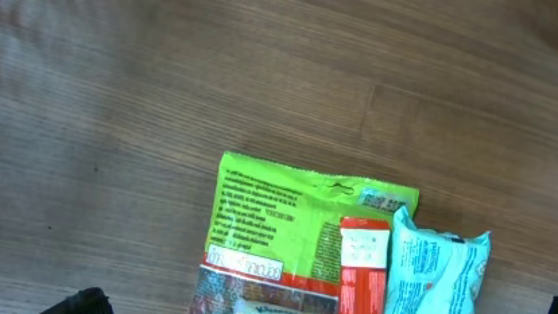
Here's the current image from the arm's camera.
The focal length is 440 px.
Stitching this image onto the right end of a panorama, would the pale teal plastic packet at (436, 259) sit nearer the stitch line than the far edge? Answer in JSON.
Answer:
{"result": "no"}
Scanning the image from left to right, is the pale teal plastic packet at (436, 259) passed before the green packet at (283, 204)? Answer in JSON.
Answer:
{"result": "no"}
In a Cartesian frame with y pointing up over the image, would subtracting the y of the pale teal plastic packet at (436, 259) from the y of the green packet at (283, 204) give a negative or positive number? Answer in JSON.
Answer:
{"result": "positive"}
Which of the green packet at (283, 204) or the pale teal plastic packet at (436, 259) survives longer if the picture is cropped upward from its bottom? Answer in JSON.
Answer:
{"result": "the green packet"}
